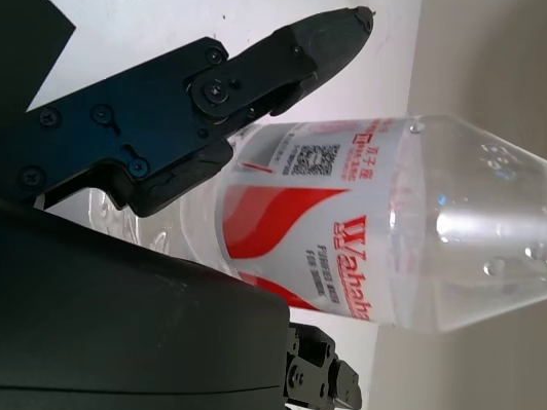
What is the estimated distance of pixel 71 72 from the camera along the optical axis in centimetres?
14.6

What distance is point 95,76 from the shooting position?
0.155 metres

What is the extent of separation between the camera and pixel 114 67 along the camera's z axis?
164 millimetres

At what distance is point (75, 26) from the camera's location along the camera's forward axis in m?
0.145
